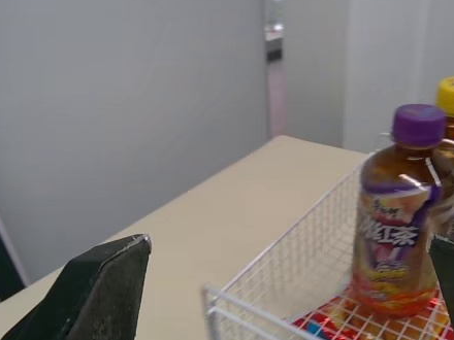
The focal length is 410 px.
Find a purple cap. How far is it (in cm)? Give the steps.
Position in the image: (420, 124)
Edges: (392, 125), (445, 125)
Span in the image = 445 - 392 = 53 px
True span ~ 2.8 cm
Distance from the camera = focal length * true span / span in the image = 410 * 2.8 / 53 = 21.7 cm
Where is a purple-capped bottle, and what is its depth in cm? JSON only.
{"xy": [411, 185], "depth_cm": 23.3}
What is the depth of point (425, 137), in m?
0.224
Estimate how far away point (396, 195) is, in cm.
23.7
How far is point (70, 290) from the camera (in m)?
0.068
